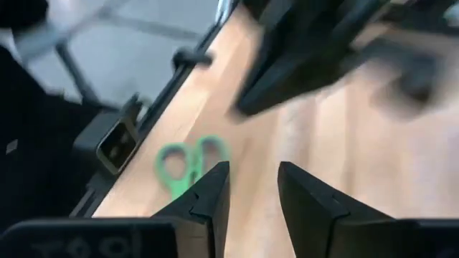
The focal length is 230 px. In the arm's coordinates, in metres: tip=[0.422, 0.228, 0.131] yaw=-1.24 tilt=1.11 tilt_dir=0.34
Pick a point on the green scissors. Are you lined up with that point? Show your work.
Green scissors: at (179, 185)
Spot straight below the gripper: (244, 248)
Error right in the image ≈ -0.062 m
Error up in the image ≈ 0.055 m
Image right, in the arm's axes = (cos(yaw), sin(yaw)) = (cos(-1.24), sin(-1.24)) = (0.325, -0.946)
Image up, in the arm's axes = (-sin(yaw), cos(yaw)) = (0.946, 0.325)
Move = error right × image right + error up × image up = -0.062 × (0.325, -0.946) + 0.055 × (0.946, 0.325) = (0.032, 0.077) m
Goal = tip + move = (0.422, 0.228) + (0.032, 0.077) = (0.454, 0.305) m
Distance to move = √(0.032² + 0.077²) = 0.083 m
Lined up (within 0.02 m)? 0.083 ≥ 0.02, so no
